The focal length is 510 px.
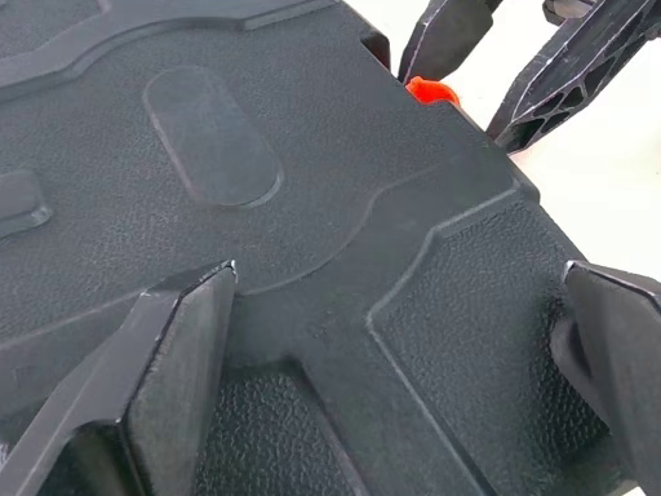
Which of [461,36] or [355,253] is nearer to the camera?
[355,253]

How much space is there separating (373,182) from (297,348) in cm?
4.5

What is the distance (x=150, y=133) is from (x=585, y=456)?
120mm

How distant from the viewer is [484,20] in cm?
18.7

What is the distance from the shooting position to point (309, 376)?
0.316 ft

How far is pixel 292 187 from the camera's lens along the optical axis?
0.121 metres

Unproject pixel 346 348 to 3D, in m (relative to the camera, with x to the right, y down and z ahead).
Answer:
(0.003, 0.020, 0.099)

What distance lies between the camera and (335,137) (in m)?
0.131

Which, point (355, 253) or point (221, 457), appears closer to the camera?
point (221, 457)

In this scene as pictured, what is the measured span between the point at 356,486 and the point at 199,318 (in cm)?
3.9

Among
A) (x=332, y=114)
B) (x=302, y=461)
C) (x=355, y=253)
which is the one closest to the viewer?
(x=302, y=461)

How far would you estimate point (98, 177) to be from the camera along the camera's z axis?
122 millimetres

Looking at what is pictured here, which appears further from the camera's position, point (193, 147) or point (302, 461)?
point (193, 147)

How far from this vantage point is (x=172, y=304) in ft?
0.253

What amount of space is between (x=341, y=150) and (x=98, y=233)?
59 millimetres

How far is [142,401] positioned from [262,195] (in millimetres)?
65

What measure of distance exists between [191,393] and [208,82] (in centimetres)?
9.4

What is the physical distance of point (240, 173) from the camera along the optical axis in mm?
123

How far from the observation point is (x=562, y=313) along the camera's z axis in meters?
0.104

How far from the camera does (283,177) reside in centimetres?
12.3

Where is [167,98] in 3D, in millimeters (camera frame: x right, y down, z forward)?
(-43, -39, 138)

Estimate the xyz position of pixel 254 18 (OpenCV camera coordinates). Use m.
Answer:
(-0.023, -0.071, 0.160)

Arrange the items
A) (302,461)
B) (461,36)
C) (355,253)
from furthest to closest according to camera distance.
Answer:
1. (461,36)
2. (355,253)
3. (302,461)
